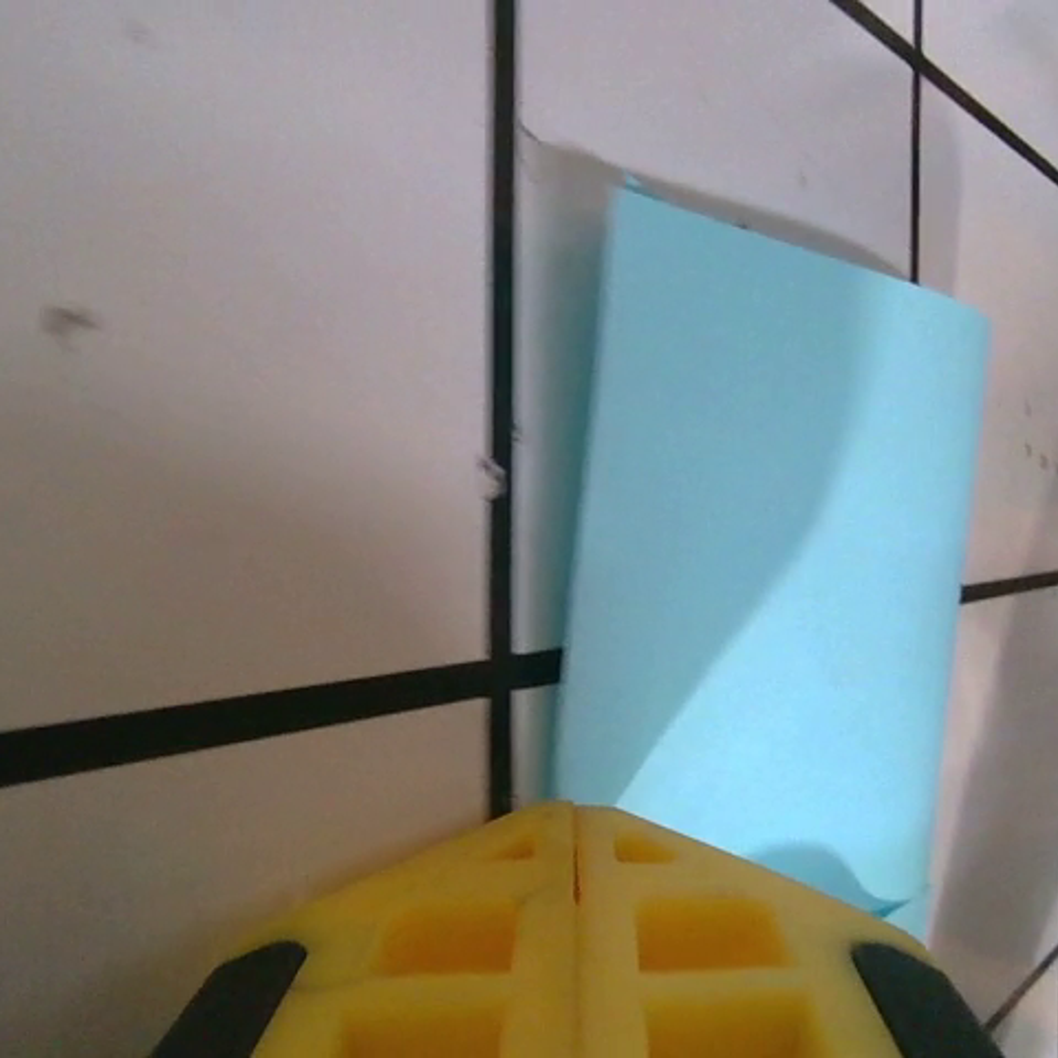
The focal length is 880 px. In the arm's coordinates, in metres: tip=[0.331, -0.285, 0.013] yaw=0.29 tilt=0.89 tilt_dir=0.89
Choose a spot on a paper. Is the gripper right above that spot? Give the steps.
Paper: pixel (787, 408)
Going straight down, the gripper lands at: (535, 841)
Offset right in the image ≈ 0.039 m
Offset up in the image ≈ 0.051 m
Image right, in the arm's axes = (cos(yaw), sin(yaw)) = (cos(0.29), sin(0.29)) = (0.958, 0.286)
Image up, in the arm's axes = (-sin(yaw), cos(yaw)) = (-0.286, 0.958)
Move = offset right · image right + offset up · image up = 0.039 · (0.958, 0.286) + 0.051 · (-0.286, 0.958) = (0.023, 0.060) m
New position = tip + move = (0.331, -0.285) + (0.023, 0.060) = (0.354, -0.225) m
Length of the move = √(0.023² + 0.060²) = 0.064 m
Lined up (within 0.02 m)? 0.064 ≥ 0.02, so no
